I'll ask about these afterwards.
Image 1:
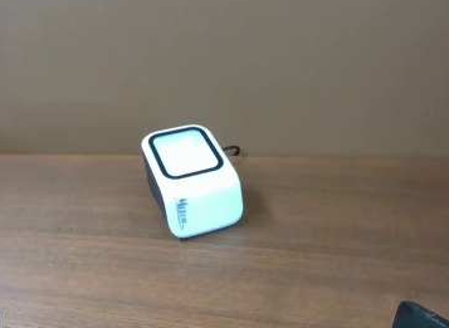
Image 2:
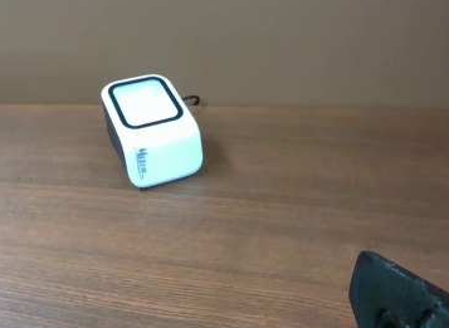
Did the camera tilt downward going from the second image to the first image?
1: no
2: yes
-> 1
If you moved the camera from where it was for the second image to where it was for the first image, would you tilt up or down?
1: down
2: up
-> 2
